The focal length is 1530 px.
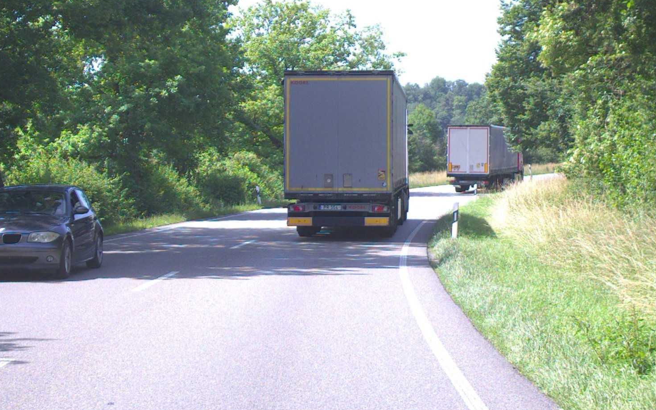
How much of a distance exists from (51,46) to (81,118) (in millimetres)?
10503

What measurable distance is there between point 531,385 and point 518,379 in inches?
13.4

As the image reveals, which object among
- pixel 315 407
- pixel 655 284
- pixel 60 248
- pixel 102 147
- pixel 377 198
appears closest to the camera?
pixel 315 407

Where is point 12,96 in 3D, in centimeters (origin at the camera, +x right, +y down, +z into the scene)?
(-803, -275, 3873)

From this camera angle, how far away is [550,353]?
1268cm

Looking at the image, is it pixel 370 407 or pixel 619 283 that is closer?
pixel 370 407

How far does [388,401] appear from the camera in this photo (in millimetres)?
10547

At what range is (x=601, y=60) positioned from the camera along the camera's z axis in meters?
41.7

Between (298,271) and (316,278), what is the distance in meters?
1.69

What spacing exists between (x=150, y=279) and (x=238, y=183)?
156ft

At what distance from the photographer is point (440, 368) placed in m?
12.5

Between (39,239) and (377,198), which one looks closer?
(39,239)

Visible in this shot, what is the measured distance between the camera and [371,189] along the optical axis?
3466 cm

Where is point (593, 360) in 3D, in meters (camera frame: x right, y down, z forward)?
(1.95, 1.13, 11.25)

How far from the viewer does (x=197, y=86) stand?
52383 millimetres

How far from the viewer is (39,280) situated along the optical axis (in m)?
22.5

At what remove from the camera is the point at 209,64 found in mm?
52202

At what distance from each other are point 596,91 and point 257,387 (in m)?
36.9

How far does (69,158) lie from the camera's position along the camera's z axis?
48.4m

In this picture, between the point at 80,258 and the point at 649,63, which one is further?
the point at 649,63

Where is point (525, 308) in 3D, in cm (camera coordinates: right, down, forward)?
(207, 108, 1610)

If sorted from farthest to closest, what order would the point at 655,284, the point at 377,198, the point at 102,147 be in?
the point at 102,147 > the point at 377,198 > the point at 655,284

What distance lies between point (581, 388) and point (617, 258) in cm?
1155
